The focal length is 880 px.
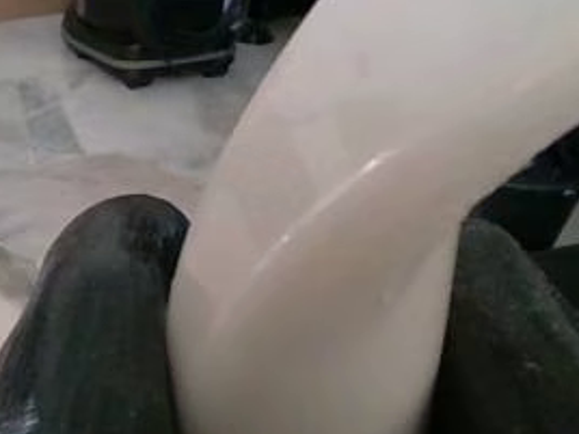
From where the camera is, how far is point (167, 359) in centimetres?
6.3

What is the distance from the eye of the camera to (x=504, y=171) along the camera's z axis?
74mm

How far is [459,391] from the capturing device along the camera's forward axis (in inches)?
2.55

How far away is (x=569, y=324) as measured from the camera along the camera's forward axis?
70 millimetres

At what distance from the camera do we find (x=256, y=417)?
0.061m

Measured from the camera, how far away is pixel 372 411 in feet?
0.204

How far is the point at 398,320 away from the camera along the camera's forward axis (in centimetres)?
6.0

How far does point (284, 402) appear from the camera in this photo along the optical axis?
6.1cm

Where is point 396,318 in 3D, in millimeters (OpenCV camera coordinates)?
(7, 7, 60)

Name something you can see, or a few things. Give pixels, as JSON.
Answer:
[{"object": "dustpan handle", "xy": [424, 229]}]
